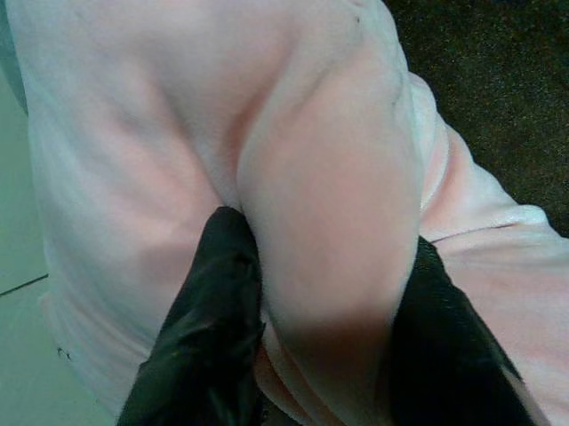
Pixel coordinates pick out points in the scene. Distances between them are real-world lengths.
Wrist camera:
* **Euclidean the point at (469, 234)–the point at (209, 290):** 98 mm
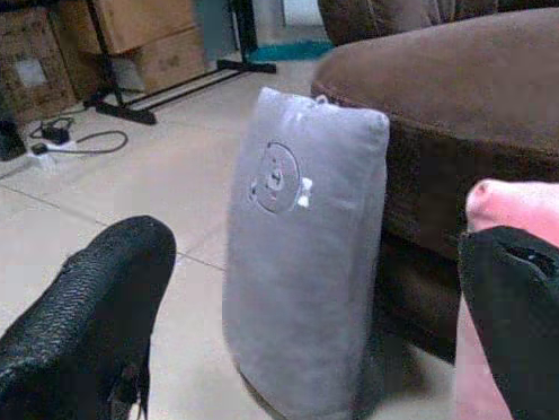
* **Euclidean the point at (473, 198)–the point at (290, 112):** 222 mm
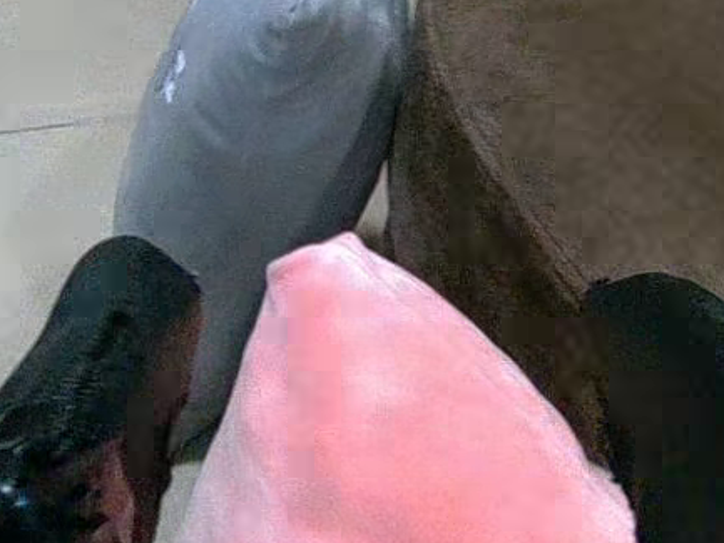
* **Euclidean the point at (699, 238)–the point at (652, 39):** 99 mm
